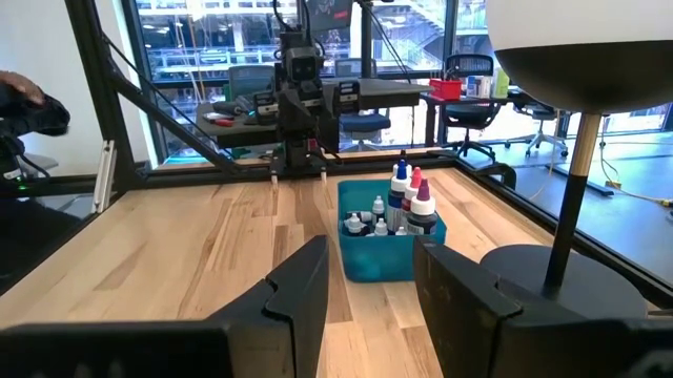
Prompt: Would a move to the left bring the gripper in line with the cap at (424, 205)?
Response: no

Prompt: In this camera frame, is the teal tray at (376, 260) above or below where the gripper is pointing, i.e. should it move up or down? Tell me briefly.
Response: Down.

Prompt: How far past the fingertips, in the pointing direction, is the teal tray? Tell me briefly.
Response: Approximately 9.5 inches.

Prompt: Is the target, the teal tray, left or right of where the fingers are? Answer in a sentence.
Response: Pretty sure it's right.

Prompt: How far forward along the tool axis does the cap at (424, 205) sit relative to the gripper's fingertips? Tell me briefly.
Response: 10.1 inches along the approach axis.

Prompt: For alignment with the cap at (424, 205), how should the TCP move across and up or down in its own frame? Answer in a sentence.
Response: It's 3.1 inches to the right and 3.7 inches down in the gripper's frame.

